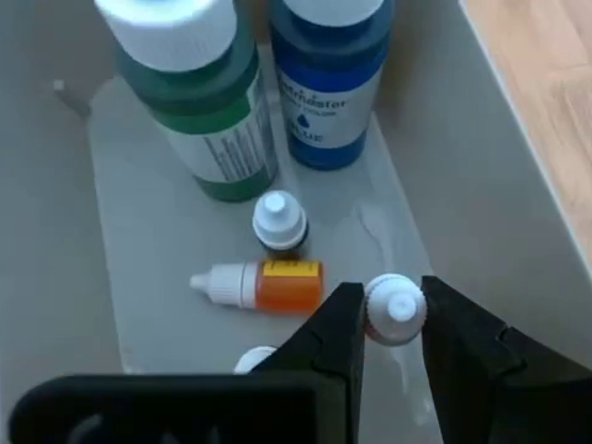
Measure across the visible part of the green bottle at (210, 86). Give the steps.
Real size ~ 2.9 cm
Edge pixels: (148, 107), (259, 70)
Apparent size = sqrt((259 - 148)**2 + (107 - 70)**2) = 117 px
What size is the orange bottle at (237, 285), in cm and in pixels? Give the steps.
Real size ~ 5.1 cm
Edge pixels: (190, 284), (322, 288)
Apparent size = sqrt((322 - 190)**2 + (288 - 284)**2) = 132 px
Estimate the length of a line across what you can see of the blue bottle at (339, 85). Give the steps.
Real size ~ 3.0 cm
Edge pixels: (279, 85), (378, 85)
Apparent size = 378 - 279 = 99 px
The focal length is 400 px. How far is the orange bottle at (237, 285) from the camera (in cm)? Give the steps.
Distance from the camera = focal length * real size / apparent size = 400 * 5.1 / 132 = 15.5 cm
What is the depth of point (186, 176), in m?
0.17
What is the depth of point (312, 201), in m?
0.17
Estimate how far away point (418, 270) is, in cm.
16.5
